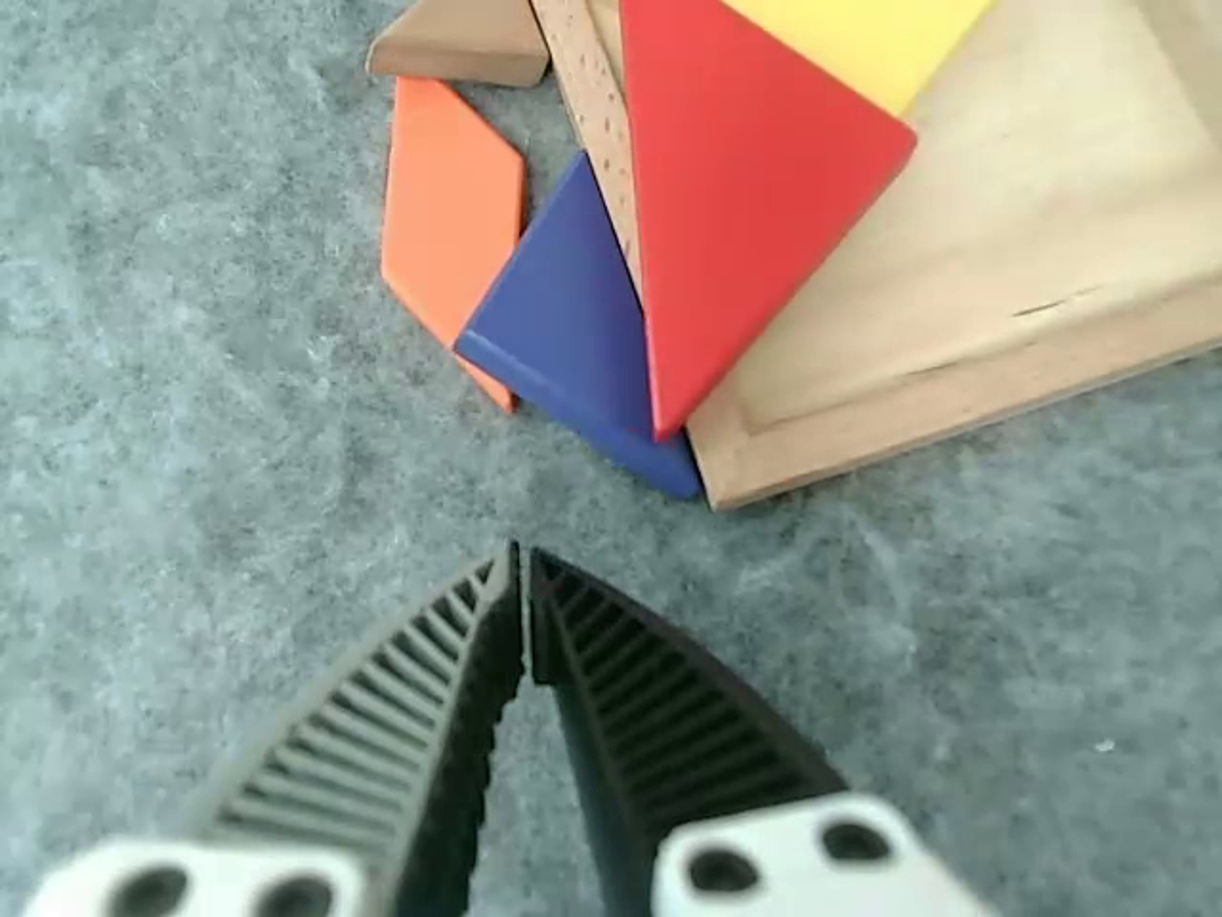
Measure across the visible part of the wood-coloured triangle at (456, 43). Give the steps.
Physical size ≈ 3.0 cm
Endpoints: (375, 43), (545, 43)
Size in pixels = 545 − 375 = 170 px
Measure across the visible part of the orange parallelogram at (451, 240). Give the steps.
Physical size ≈ 4.4 cm
Endpoints: (443, 342), (462, 102)
Size in pixels = √((462 − 443)² + (342 − 102)²) = 241 px
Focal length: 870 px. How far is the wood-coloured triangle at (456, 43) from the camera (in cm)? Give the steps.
Depth = focal length × physical size / size in pixels = 870 × 3.0 / 170 = 15.4 cm
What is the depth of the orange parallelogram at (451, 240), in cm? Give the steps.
Depth = focal length × physical size / size in pixels = 870 × 4.4 / 241 = 15.9 cm
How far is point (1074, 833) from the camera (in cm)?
12.9
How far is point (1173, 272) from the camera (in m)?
0.138
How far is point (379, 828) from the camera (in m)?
0.078
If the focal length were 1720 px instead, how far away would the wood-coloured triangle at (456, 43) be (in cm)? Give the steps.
Depth = focal length × physical size / size in pixels = 1720 × 3.0 / 170 = 30.4 cm
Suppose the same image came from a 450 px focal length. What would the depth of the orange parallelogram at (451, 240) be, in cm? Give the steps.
Depth = focal length × physical size / size in pixels = 450 × 4.4 / 241 = 8.2 cm
